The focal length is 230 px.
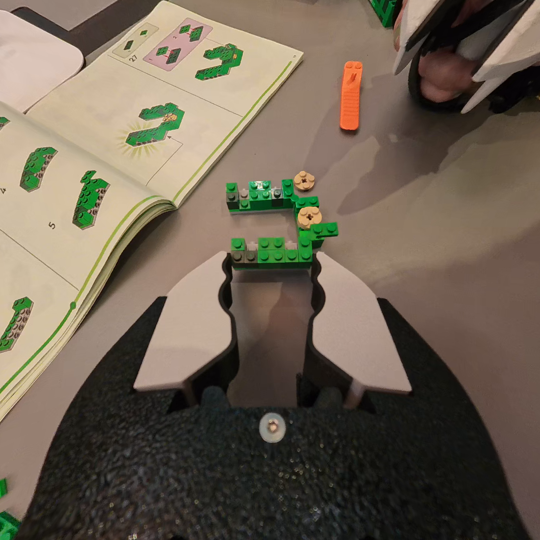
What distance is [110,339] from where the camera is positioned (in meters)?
0.147

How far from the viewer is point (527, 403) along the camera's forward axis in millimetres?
132

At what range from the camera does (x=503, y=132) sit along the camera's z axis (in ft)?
0.631

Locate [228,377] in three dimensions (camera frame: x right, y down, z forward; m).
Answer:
(-0.014, 0.036, 0.075)

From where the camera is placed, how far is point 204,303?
0.089 m

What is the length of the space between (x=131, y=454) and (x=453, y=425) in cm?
7.2

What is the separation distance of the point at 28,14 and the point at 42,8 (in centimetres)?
1.6

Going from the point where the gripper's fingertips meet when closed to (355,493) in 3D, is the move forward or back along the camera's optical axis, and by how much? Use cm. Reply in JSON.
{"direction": "back", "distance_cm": 10.3}

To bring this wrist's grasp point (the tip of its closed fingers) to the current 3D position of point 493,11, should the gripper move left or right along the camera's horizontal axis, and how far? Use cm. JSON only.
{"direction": "right", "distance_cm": 12.1}

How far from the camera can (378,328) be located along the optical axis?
0.259 ft

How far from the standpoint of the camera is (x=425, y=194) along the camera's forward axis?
176mm

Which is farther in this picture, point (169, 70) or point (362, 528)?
point (169, 70)

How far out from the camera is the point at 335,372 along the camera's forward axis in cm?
6.6

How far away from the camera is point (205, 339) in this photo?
0.244 ft

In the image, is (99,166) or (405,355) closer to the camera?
(405,355)

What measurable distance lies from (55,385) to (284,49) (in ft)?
1.093

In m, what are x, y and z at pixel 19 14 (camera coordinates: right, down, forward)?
(-0.279, -0.284, 0.252)

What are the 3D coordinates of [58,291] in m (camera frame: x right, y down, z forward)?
(-0.140, 0.014, 0.150)

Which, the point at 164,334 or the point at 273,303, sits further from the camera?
the point at 273,303

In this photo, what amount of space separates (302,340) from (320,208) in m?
0.099

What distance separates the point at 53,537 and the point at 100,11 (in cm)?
42.4

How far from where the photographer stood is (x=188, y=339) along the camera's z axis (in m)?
0.074

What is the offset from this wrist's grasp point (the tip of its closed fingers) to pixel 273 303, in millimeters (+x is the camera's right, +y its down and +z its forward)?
(2, 32, 8)

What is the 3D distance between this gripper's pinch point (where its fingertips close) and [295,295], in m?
0.033

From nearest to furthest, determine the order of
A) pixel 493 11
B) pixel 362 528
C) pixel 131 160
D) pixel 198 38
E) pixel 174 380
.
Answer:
pixel 362 528 < pixel 174 380 < pixel 493 11 < pixel 131 160 < pixel 198 38

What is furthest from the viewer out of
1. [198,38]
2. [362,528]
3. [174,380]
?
[198,38]

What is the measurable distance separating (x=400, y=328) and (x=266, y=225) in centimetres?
11.6
